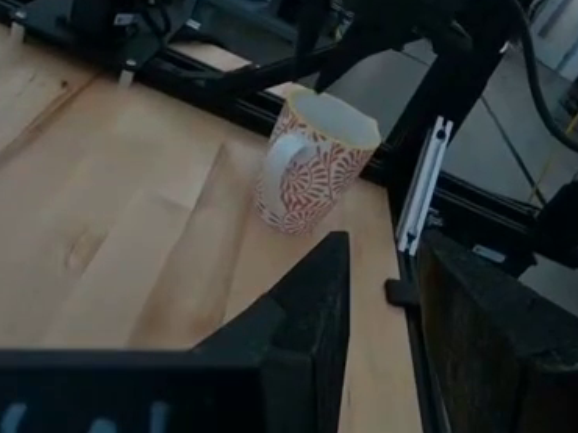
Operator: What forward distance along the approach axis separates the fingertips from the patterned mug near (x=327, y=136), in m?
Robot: 0.274
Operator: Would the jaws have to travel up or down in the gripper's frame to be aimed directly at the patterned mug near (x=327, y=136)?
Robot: down
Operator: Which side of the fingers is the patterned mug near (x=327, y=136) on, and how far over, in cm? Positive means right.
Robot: -2.5
